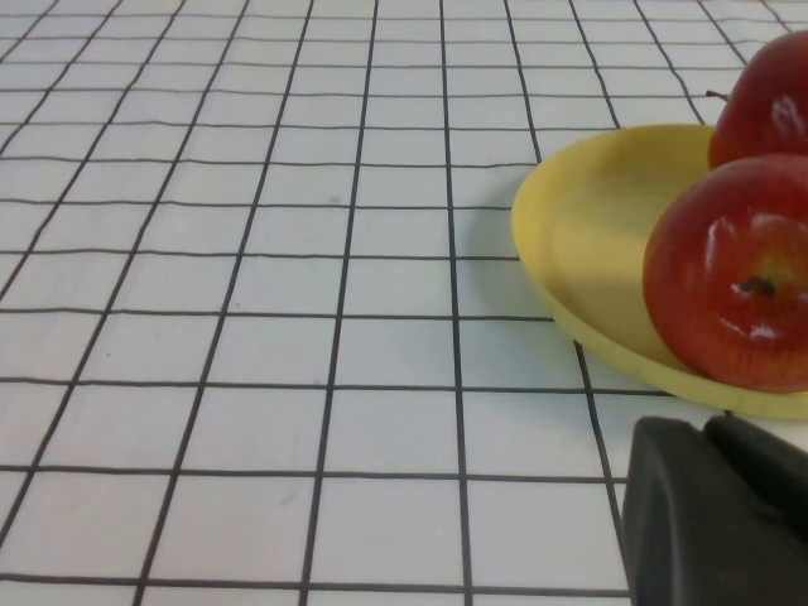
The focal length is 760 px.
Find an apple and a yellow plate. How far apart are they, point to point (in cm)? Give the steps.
Apple: at (725, 264), depth: about 24.9 cm
Yellow plate: at (587, 208), depth: about 36.9 cm
Difference across the image: about 3.8 cm
Depth difference = 36.9 - 24.9 = 12.0 cm
Straight-line distance = sqrt(difference across the image^2 + depth difference^2) = sqrt(3.8^2 + 12.0^2) = 12.6 cm
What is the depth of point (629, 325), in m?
0.31
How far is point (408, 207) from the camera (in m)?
0.38
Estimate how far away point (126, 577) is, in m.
0.23
